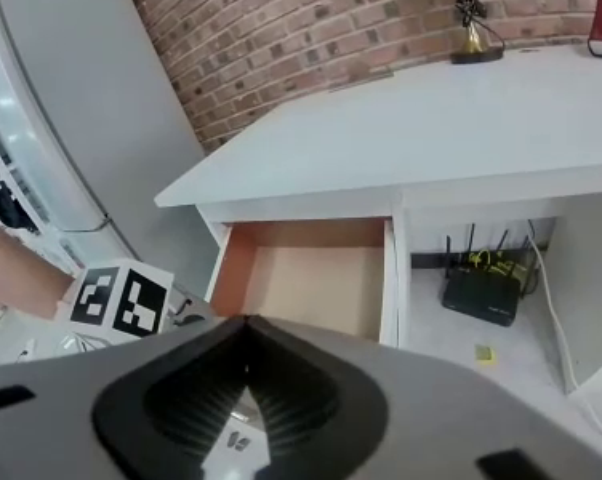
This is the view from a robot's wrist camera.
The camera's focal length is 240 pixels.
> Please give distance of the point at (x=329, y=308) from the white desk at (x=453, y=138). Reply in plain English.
Somewhere around 31.0 centimeters.
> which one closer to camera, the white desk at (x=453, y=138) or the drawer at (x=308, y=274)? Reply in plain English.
The white desk is closer.
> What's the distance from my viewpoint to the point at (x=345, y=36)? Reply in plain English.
Approximately 55.0 centimeters.
